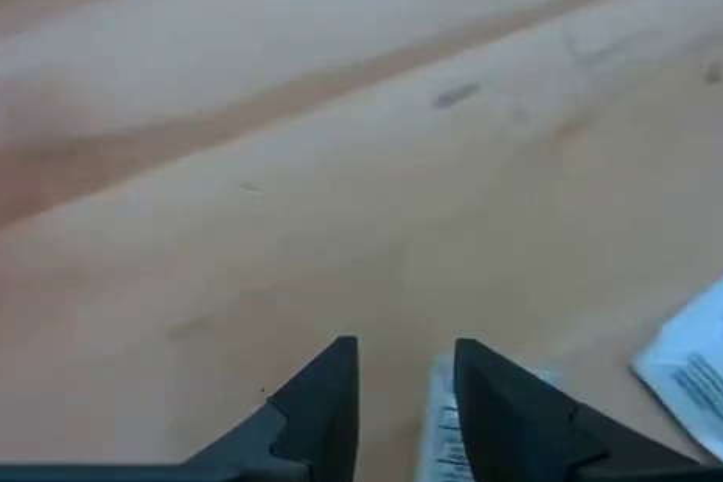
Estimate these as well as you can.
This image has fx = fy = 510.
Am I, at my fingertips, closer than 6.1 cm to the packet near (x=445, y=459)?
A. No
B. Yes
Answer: B
